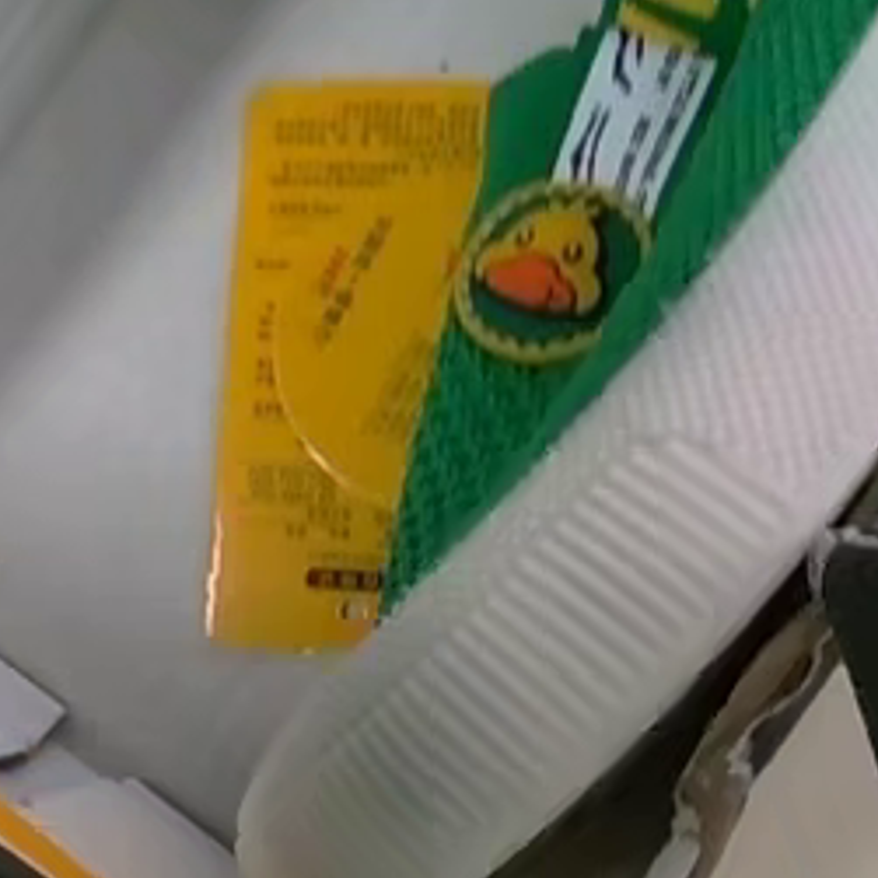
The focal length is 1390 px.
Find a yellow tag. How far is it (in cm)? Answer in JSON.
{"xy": [348, 159], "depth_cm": 17.9}
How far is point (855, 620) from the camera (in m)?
0.096
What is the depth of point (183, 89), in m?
0.185
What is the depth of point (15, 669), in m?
0.177
